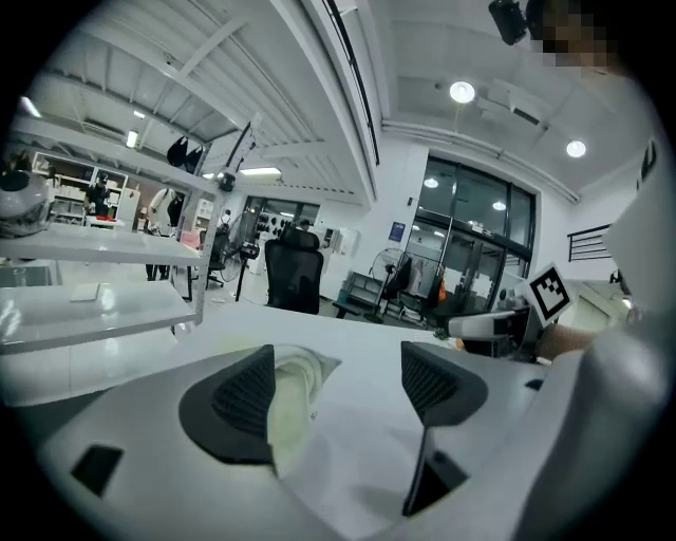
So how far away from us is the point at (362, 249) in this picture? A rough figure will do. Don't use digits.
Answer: Three hundred sixty-four centimetres.
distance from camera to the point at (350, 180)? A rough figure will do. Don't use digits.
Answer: Two hundred fifty-eight centimetres.
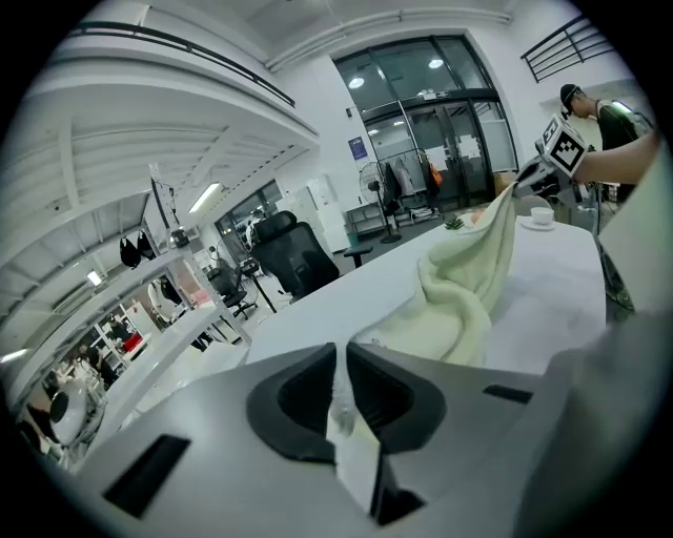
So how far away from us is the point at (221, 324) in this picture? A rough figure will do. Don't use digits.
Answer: Two hundred ninety-one centimetres.
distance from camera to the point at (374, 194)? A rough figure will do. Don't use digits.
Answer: Three hundred eight centimetres.
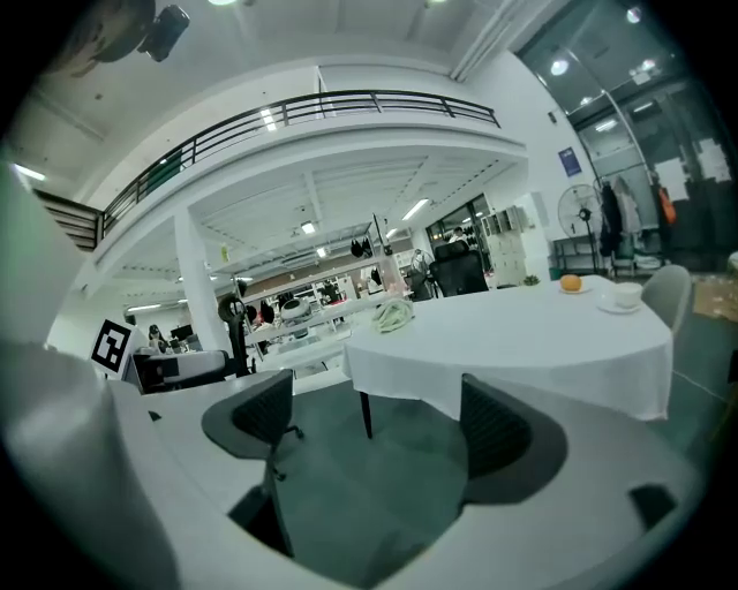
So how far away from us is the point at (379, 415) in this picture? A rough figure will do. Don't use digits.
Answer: One hundred eleven centimetres.
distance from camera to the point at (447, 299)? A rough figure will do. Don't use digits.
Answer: One hundred one centimetres.
